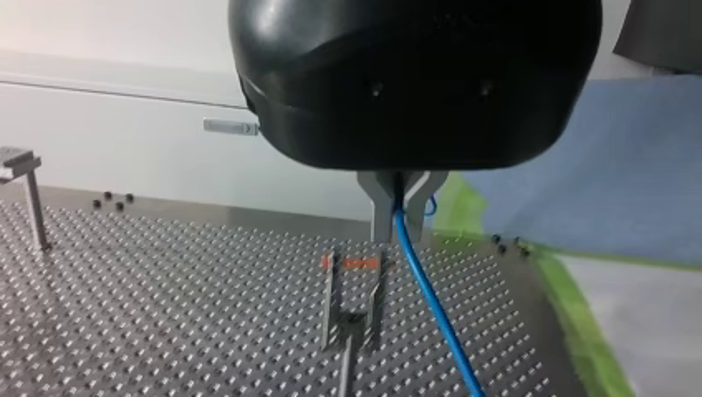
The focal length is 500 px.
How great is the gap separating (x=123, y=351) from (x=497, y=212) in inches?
25.79

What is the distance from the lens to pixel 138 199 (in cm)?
68.3

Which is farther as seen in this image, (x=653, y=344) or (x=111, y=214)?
(x=111, y=214)

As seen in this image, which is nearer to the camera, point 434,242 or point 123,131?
point 434,242

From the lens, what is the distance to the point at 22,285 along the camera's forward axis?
0.48 metres

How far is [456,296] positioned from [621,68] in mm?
964

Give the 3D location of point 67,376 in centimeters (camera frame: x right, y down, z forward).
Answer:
(-22.0, 12.3, 38.4)

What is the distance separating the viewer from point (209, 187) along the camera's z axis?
1.17m

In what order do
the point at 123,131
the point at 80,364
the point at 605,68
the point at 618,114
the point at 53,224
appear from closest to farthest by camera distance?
1. the point at 80,364
2. the point at 53,224
3. the point at 618,114
4. the point at 123,131
5. the point at 605,68

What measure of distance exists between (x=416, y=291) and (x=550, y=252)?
241mm

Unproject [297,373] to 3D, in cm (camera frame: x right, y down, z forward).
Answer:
(-4.9, 13.0, 41.2)

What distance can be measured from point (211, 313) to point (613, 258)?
0.53m

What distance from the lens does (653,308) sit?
0.57 meters

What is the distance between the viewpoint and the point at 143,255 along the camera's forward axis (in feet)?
1.82

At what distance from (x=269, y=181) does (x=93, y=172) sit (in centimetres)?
40.3

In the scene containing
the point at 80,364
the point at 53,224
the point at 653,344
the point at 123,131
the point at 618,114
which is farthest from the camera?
the point at 123,131

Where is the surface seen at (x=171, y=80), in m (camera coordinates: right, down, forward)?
(-0.435, -0.315, 1.186)

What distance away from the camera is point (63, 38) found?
4.194 ft

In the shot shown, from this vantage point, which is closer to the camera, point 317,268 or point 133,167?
point 317,268

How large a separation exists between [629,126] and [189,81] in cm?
95.3

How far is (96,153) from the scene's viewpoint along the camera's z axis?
1.14 metres

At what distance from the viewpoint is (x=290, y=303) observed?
19.73 inches

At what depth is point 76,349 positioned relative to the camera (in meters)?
0.41
